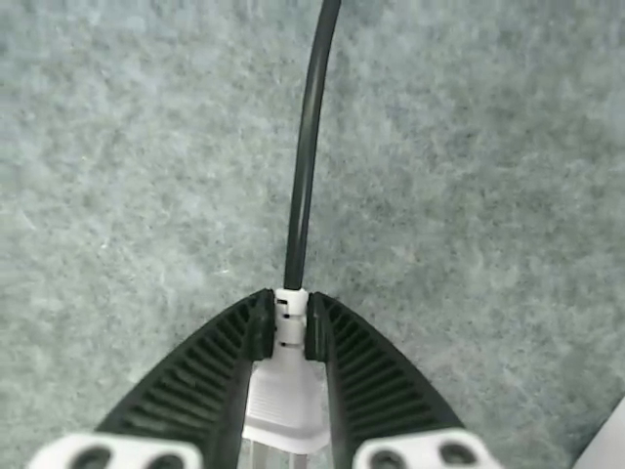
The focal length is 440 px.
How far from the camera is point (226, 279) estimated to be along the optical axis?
0.446ft

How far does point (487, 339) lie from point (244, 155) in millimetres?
95

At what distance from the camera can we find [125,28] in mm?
123

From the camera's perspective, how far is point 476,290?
138mm

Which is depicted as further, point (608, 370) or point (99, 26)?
point (608, 370)

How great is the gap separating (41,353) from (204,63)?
0.333 ft

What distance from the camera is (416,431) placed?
8.0 centimetres

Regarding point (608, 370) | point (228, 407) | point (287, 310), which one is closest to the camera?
point (228, 407)

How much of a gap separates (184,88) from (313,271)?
0.215 ft

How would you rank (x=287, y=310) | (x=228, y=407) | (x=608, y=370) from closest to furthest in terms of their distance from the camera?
(x=228, y=407), (x=287, y=310), (x=608, y=370)

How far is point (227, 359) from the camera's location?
0.323 feet

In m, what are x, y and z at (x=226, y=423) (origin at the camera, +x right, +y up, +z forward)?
(-0.015, -0.037, 0.084)

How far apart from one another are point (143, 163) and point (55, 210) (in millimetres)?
30

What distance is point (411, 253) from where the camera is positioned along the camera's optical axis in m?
0.14

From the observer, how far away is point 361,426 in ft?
0.27

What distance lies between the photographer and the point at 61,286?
0.14 m

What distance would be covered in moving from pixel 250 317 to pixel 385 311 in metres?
0.05

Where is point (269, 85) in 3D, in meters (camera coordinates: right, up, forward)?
(-0.011, 0.041, 0.127)

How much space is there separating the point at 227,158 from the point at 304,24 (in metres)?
0.04

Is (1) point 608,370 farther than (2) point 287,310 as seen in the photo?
Yes

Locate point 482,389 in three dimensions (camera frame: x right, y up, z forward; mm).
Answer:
(56, -52, 144)

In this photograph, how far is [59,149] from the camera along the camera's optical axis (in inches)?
5.06
